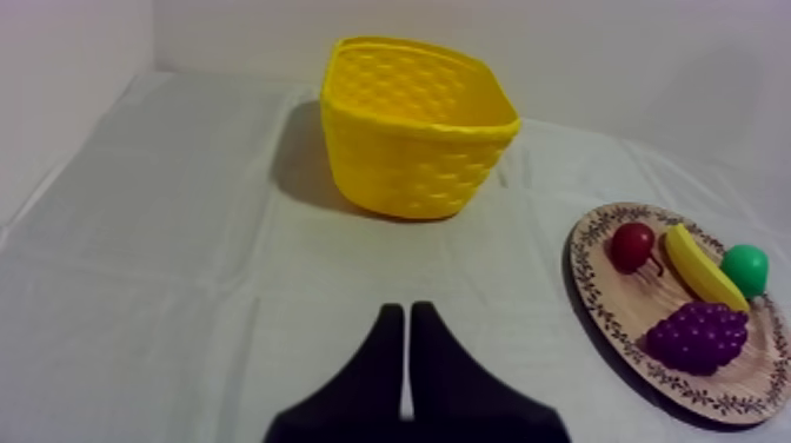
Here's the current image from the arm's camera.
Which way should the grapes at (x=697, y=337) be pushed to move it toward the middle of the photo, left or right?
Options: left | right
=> left
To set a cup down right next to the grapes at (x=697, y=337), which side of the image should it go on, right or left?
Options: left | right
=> right
